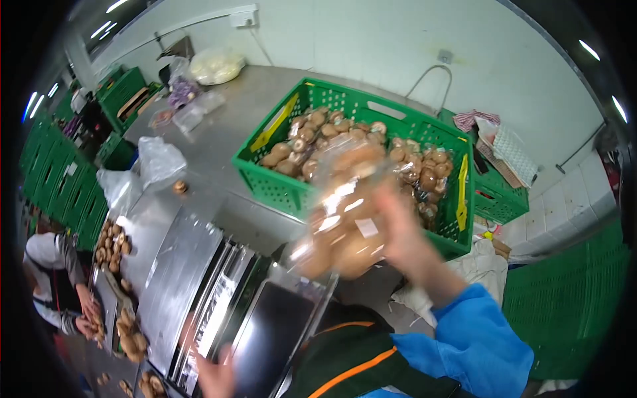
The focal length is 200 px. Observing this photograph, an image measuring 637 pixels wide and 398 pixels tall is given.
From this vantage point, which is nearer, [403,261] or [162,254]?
[403,261]

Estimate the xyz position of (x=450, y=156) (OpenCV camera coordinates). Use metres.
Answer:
(0.430, -0.141, 0.604)

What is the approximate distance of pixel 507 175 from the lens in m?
0.702

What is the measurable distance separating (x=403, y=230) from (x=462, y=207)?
0.339 metres

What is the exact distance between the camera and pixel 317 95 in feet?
2.197

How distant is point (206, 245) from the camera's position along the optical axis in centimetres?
41.7

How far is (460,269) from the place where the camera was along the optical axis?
1154 mm

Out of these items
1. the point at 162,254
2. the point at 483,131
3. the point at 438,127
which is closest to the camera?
the point at 162,254

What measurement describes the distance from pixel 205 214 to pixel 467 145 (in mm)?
924

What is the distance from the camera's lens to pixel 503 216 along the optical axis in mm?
839

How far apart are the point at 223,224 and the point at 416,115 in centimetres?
72.8

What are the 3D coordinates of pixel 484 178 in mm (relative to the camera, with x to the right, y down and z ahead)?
(720, -82, 721)

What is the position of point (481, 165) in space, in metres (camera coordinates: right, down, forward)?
(0.716, -0.147, 0.734)

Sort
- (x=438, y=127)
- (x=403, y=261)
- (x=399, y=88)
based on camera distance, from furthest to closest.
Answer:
(x=399, y=88) > (x=438, y=127) > (x=403, y=261)

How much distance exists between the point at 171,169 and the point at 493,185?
1459 mm

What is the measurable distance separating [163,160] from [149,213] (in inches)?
9.56

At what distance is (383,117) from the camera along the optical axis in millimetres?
685

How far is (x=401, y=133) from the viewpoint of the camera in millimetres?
680

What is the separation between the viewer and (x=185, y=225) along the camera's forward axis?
432mm

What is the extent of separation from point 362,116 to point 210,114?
2.362ft

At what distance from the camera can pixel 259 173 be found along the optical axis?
467 mm

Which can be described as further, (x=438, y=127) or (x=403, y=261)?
(x=438, y=127)
